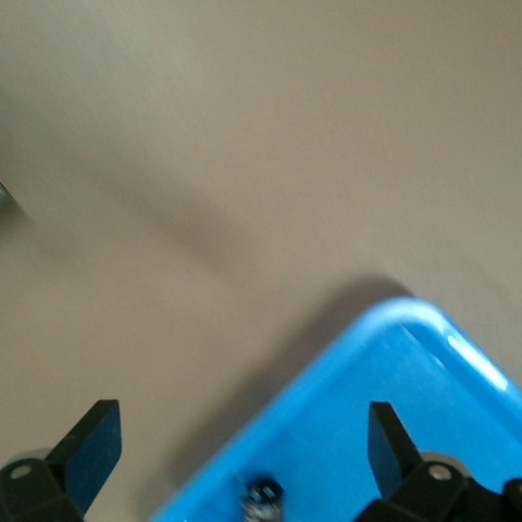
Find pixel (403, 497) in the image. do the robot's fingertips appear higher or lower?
Higher.
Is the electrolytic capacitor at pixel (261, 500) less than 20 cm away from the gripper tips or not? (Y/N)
Y.
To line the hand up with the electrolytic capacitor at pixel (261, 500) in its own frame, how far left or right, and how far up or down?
0.4 cm right, 10.7 cm down.
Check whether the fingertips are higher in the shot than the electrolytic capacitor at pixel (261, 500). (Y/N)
Y.
